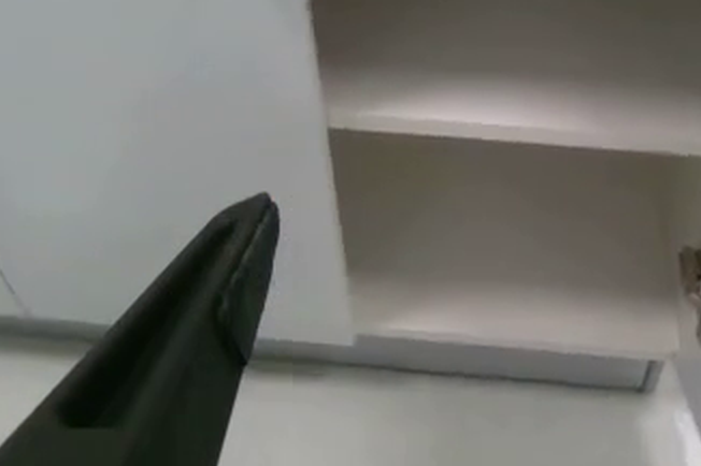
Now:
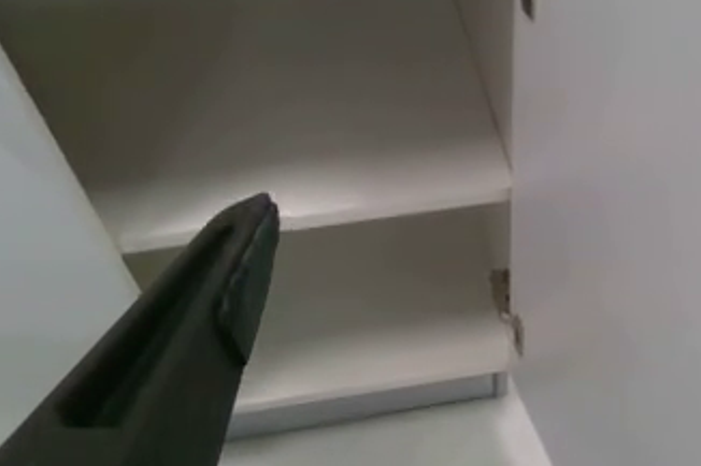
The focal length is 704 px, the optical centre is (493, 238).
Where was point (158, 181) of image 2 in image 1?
[375, 69]
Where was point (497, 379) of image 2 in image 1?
[651, 370]
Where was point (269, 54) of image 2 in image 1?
out of view
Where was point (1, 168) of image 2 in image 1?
out of view
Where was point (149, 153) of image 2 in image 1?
[369, 43]
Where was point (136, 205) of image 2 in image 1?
[351, 85]
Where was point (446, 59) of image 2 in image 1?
[681, 13]
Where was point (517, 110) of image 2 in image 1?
out of view
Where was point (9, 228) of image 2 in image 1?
[238, 70]
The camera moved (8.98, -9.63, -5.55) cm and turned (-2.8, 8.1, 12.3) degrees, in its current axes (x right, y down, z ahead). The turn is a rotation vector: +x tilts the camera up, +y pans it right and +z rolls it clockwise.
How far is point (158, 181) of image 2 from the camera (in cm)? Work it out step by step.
Match in image 1: (375, 69)
Lens distortion: small
With the camera's turn undone = (375, 69) rotated by (2.8, -8.1, -12.3) degrees = (229, 67)
Parallax in y = 67 − 181 = -114 px
Pixels from centre = 67 − 238 = -171 px
Depth = (focal length × move down − pixels from centre × move ahead) / parallax = (704 × (-9.63) − (-171) × (-5.55)) / (-114) = (-6779.52 − 949.05) / (-114) = -7728.57 / (-114) = 67.8 cm
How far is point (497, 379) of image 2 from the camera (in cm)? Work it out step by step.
Match in image 1: (651, 370)
Lens distortion: small
With the camera's turn undone = (651, 370) rotated by (2.8, -8.1, -12.3) degrees = (569, 307)
Parallax in x = 569 − 497 = 72 px
Pixels from centre = 569 − 493 = 76 px
Depth = (focal length × move right − pixels from centre × move ahead) / parallax = (704 × 8.98 − 76 × (-5.55)) / 72 = (6321.92 − (-421.8)) / 72 = 6743.72 / 72 = 93.7 cm
